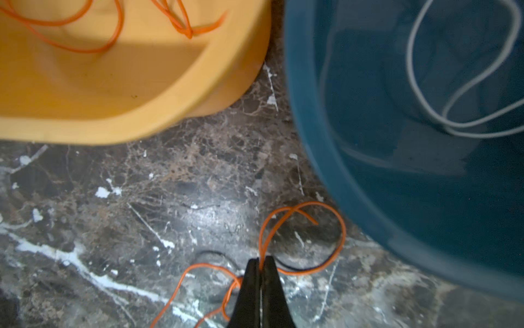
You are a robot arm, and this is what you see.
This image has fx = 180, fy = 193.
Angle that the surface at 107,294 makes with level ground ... 0 degrees
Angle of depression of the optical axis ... 77 degrees
